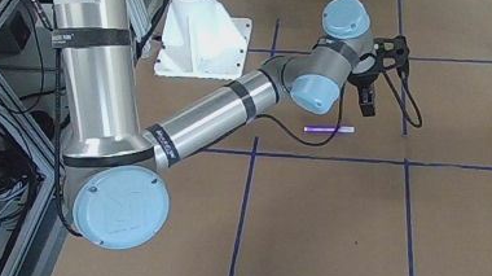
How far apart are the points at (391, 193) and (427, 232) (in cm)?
13.2
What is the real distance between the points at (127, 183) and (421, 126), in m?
0.89
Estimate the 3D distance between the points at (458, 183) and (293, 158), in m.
0.43
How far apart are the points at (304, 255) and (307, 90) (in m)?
0.44
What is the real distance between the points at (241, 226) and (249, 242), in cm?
4.9
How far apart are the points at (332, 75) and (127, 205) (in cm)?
38.7
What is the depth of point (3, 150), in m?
2.12
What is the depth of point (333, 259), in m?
1.08
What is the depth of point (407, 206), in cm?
116.6
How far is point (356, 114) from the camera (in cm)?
133.9
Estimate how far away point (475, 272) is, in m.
1.06
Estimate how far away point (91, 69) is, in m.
0.59
